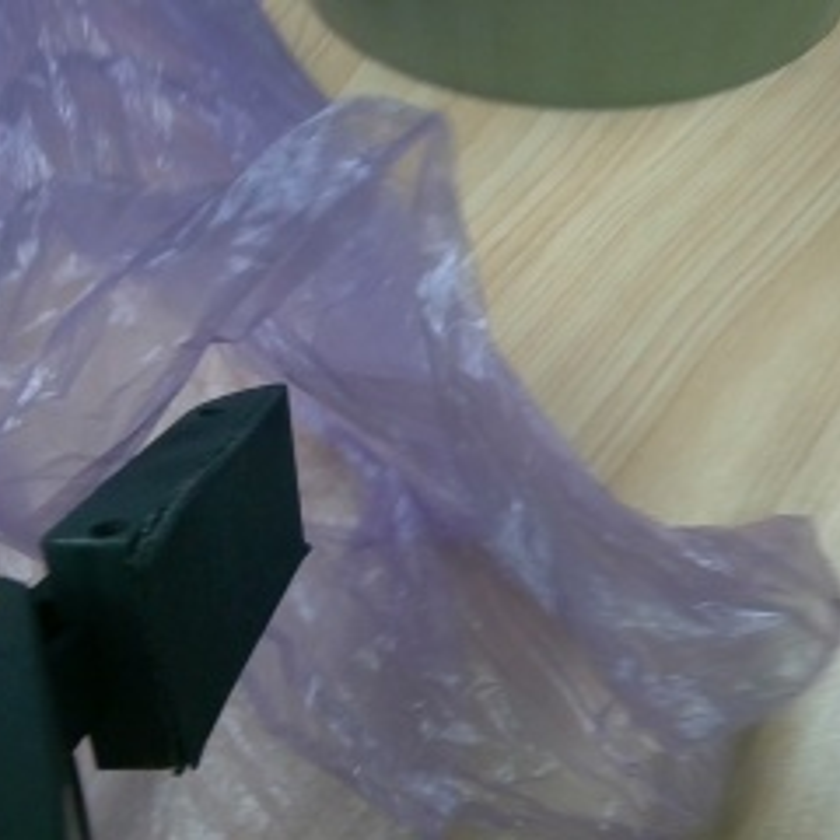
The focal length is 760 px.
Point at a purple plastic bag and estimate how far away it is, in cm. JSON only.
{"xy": [96, 211], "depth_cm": 15.8}
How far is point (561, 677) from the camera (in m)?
0.099
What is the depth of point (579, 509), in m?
0.113
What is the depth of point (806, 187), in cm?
16.7
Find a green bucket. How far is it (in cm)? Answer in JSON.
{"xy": [579, 54], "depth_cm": 16.8}
